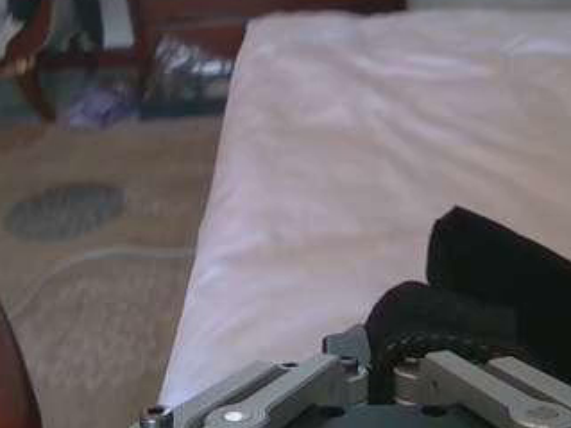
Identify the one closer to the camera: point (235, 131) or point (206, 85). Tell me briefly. Comparing point (235, 131) with point (206, 85), the nearer to the camera is point (235, 131).
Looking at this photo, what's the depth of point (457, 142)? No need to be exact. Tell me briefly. The range from the camera to point (457, 142) is 0.9 m.
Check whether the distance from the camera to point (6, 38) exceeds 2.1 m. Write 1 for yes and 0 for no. 1
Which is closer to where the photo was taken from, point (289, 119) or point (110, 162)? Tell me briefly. Out of point (289, 119) and point (110, 162), closest to the camera is point (289, 119).
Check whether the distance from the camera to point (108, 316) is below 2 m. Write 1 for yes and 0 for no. 1
